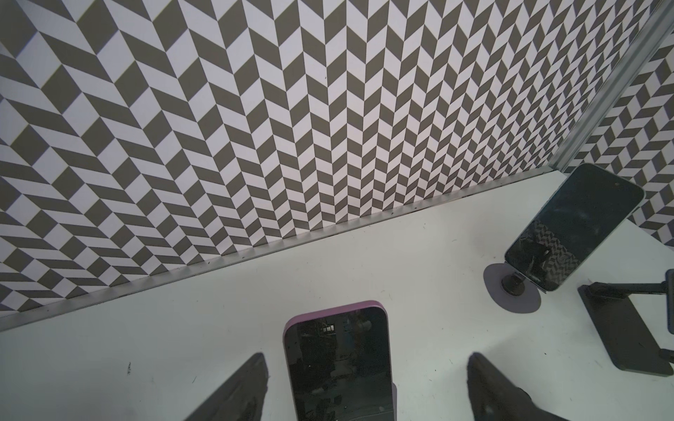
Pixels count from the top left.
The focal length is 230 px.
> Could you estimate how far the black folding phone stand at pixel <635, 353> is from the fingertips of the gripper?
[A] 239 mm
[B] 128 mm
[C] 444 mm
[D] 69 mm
[C]
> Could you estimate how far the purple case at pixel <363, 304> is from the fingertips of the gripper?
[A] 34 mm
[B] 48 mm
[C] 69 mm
[C]
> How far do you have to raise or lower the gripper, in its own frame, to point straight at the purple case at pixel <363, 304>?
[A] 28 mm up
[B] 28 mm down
[B]
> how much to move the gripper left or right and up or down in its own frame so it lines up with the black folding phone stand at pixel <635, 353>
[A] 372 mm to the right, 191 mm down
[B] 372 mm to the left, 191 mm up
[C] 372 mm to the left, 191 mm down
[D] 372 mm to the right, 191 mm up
[A]
